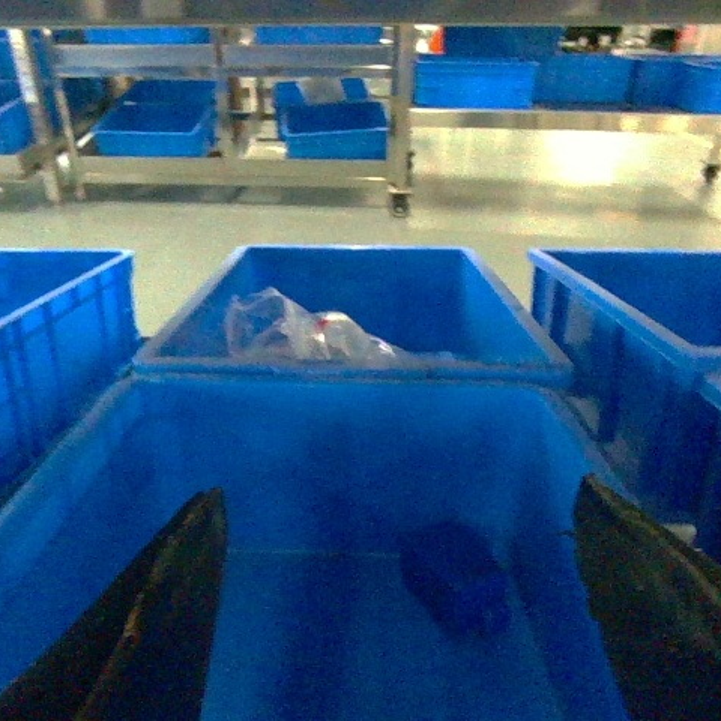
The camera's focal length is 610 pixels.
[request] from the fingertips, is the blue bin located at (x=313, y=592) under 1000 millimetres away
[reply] yes
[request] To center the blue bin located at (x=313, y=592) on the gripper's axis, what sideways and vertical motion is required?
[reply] left by 29 millimetres and down by 312 millimetres
